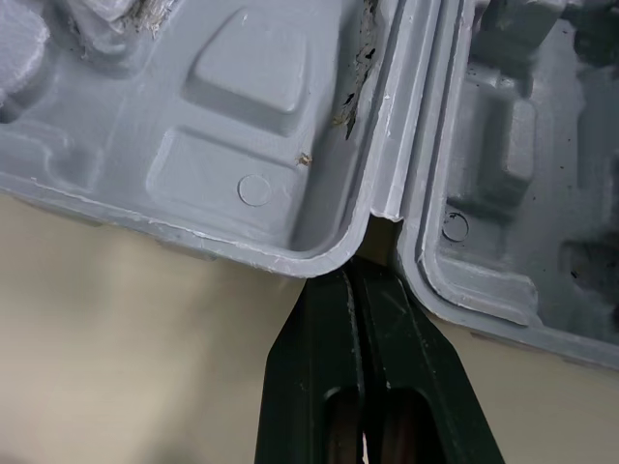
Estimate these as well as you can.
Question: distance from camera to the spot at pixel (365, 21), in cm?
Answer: 9.9

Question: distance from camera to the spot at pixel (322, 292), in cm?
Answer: 7.1

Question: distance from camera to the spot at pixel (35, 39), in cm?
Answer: 7.9

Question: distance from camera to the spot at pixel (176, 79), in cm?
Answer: 9.7

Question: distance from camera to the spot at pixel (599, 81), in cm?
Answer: 12.5

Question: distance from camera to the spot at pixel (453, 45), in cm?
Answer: 9.3

